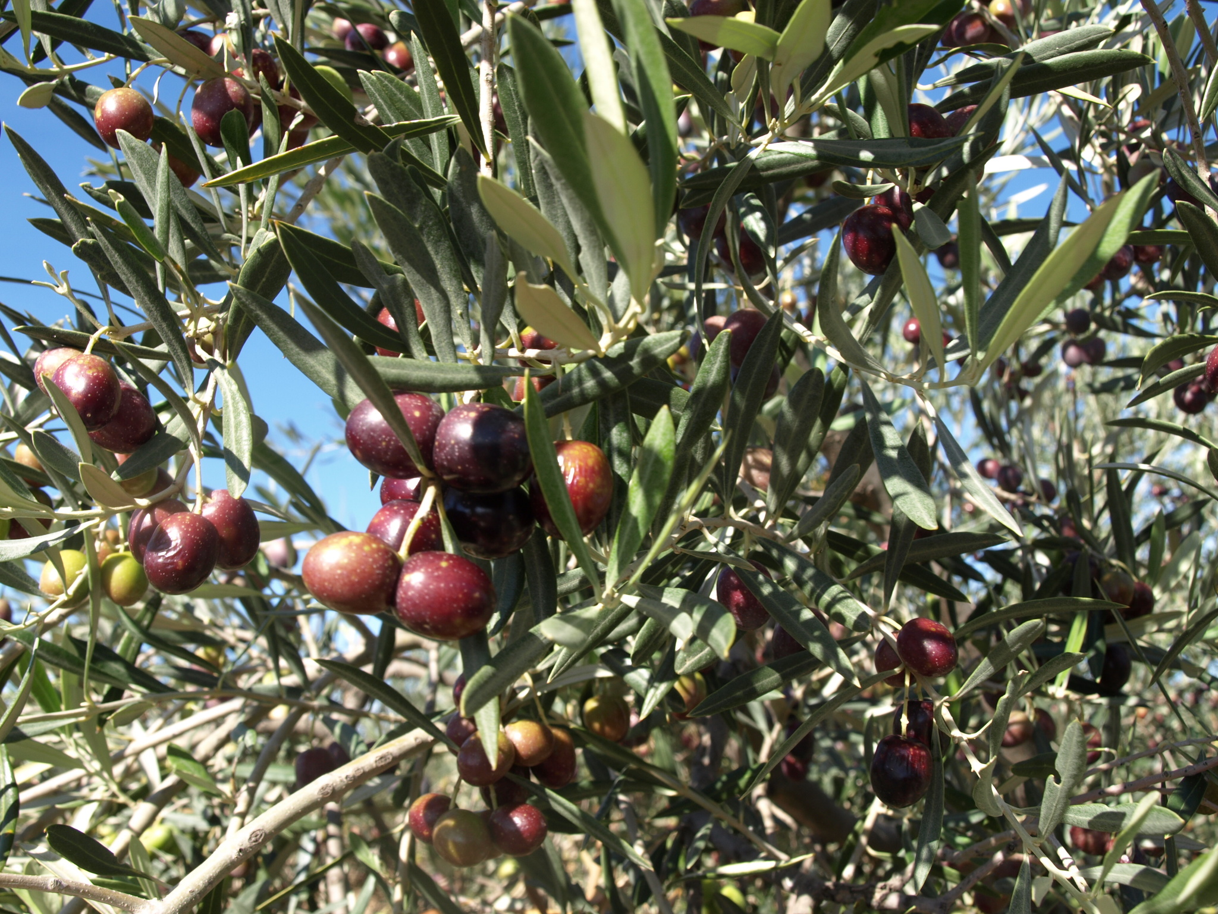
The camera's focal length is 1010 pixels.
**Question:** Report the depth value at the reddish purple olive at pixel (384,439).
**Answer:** Around 20.2 cm.

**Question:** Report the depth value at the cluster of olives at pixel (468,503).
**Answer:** Around 20.6 cm.

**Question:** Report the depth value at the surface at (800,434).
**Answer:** Around 27.6 cm.

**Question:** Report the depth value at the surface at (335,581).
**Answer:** Around 19.7 cm.

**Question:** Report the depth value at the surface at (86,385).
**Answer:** Around 25.6 cm.

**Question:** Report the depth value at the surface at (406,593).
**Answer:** Around 19.5 cm.

